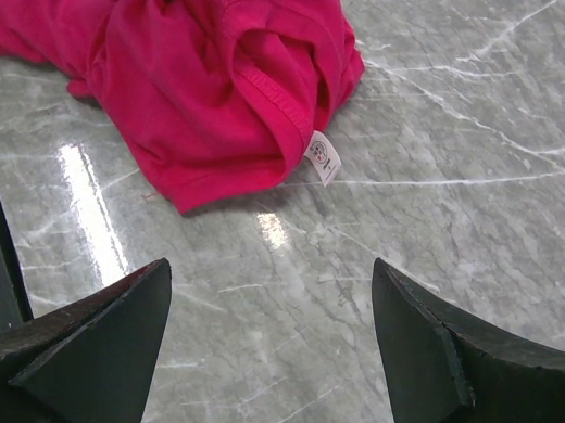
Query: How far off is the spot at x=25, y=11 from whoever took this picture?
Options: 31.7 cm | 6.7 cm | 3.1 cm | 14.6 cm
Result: 31.7 cm
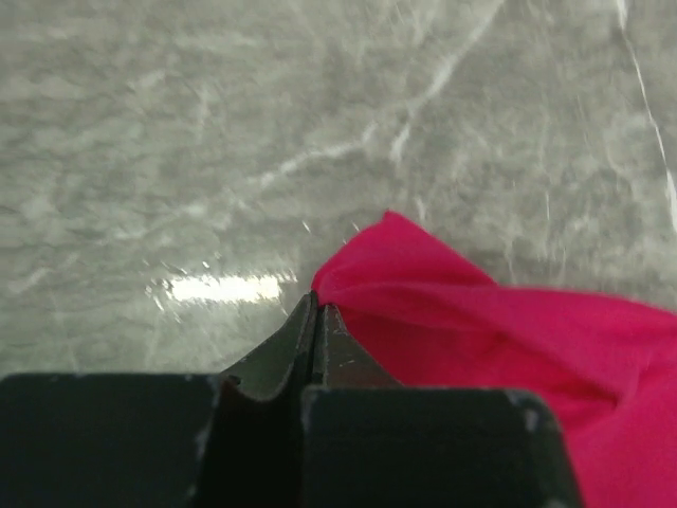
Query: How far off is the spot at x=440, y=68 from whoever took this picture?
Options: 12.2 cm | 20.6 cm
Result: 20.6 cm
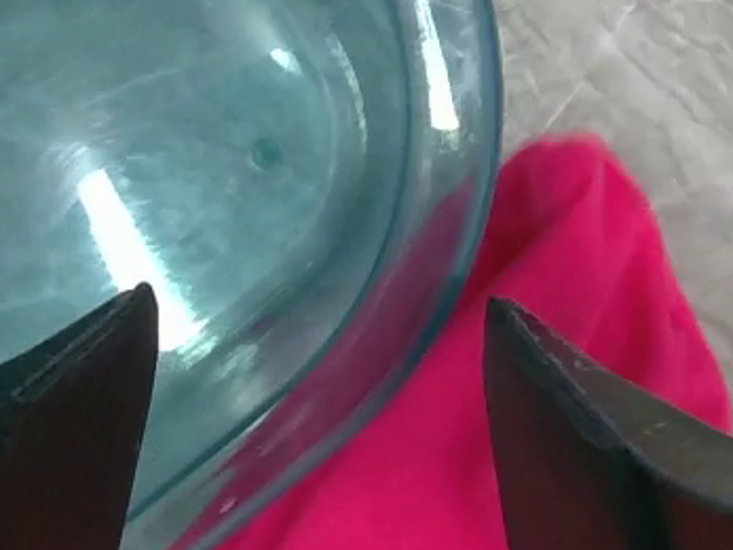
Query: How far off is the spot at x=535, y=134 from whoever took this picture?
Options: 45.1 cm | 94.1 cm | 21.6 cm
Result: 21.6 cm
